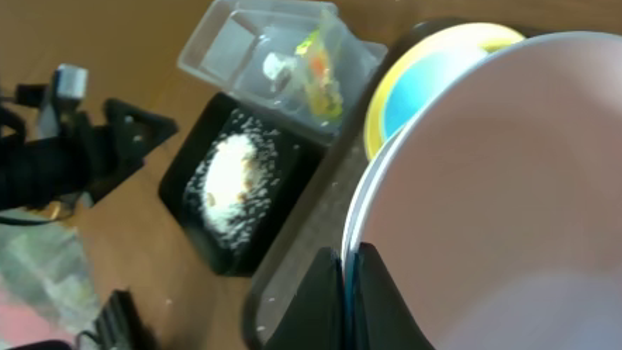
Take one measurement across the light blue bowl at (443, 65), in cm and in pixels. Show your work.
Actual size ≈ 10.9 cm
Edge pixels: (381, 117), (464, 48)
Apparent size = √((464 − 381)² + (117 − 48)²) = 108 px
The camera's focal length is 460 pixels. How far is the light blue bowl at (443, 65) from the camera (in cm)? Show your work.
Depth = focal length × actual size / apparent size = 460 × 10.9 / 108 = 46.4 cm
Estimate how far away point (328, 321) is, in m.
0.06
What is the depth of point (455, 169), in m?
0.13
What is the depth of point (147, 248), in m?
0.72
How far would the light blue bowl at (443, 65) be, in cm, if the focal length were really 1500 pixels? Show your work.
Depth = focal length × actual size / apparent size = 1500 × 10.9 / 108 = 151.4 cm
